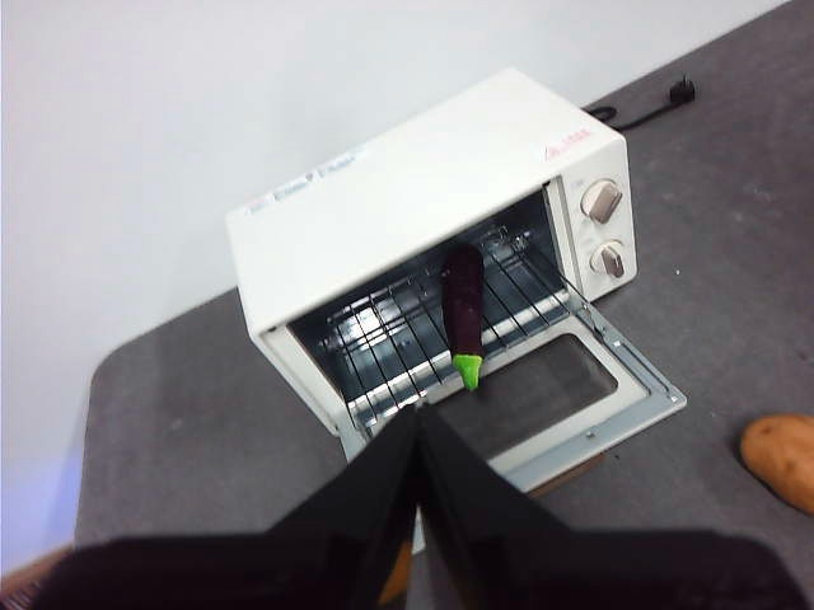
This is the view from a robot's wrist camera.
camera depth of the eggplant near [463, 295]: 55.1 centimetres
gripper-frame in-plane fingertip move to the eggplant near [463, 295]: Right: 4.4 centimetres, down: 11.3 centimetres
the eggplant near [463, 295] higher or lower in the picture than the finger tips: Higher
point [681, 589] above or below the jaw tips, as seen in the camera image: Below
